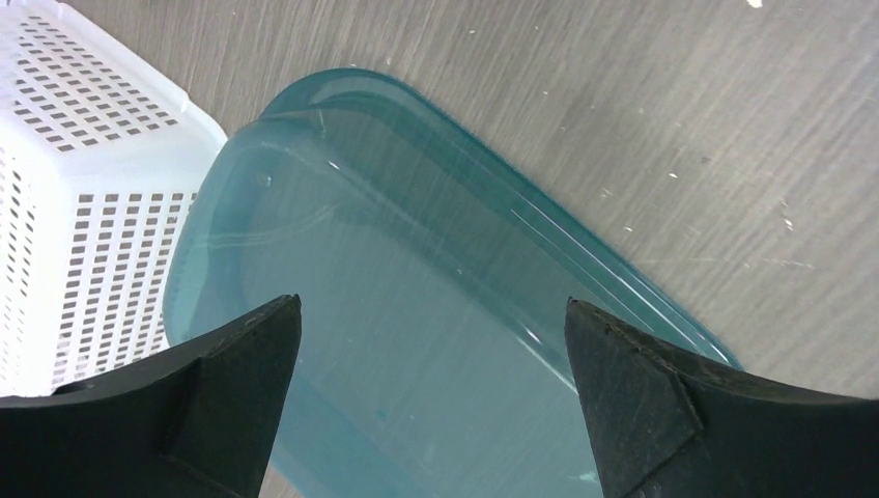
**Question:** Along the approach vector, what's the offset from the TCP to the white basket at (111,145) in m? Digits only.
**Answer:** 0.155

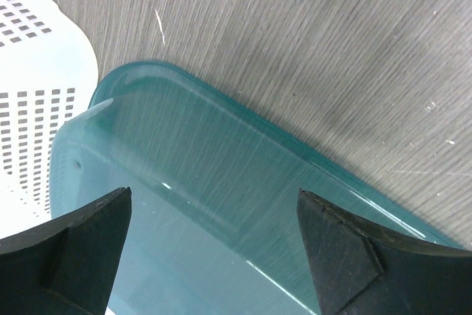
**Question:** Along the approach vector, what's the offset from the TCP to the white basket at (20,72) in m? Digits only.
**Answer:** 0.124

